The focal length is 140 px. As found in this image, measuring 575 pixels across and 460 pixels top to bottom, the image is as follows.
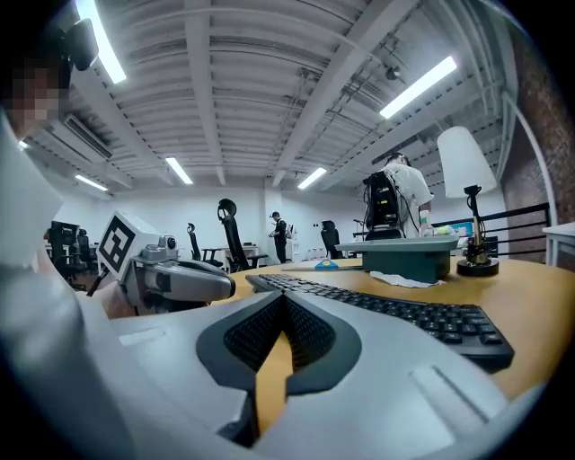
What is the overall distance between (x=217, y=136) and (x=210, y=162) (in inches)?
43.57

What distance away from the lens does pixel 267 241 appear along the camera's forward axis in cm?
386.7

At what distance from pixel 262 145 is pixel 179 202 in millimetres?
2758

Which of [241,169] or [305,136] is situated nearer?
[305,136]

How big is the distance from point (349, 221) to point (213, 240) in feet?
14.912

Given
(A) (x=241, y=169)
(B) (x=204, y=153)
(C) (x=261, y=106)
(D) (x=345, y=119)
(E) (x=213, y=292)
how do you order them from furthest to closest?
(A) (x=241, y=169), (B) (x=204, y=153), (D) (x=345, y=119), (C) (x=261, y=106), (E) (x=213, y=292)

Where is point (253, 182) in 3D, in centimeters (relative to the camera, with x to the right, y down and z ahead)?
(-103.8, -133.0, 400.8)

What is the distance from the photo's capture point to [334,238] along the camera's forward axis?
214.4 cm

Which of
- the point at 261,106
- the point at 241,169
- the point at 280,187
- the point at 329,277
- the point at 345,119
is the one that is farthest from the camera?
the point at 280,187

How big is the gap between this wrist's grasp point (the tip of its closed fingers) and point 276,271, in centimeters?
45.3

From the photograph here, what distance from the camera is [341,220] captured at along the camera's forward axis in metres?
4.698

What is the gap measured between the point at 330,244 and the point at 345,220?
116.37 inches

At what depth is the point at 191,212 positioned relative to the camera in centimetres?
326.9

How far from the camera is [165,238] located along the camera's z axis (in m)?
0.159

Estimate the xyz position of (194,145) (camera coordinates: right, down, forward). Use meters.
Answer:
(-1.975, -1.719, 2.289)

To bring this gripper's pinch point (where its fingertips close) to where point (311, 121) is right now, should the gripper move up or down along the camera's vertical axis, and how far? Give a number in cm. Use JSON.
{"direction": "up", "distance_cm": 170.5}

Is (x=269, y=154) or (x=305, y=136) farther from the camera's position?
(x=269, y=154)

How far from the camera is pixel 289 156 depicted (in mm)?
2804

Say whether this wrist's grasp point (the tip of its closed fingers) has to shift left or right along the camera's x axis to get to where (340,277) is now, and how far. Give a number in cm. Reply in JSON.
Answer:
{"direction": "right", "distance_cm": 17.3}

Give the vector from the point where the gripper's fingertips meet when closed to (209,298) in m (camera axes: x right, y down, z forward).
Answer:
(-0.073, 0.022, 0.011)

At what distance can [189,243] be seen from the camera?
3.131 meters

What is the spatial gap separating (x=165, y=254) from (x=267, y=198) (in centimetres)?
405.1

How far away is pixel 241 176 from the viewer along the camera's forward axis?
3.892 m

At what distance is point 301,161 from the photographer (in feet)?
11.126

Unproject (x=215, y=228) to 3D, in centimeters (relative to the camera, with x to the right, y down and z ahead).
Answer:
(-196.9, 7.8, 343.1)

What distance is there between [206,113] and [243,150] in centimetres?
130.7

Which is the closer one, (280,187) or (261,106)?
(261,106)
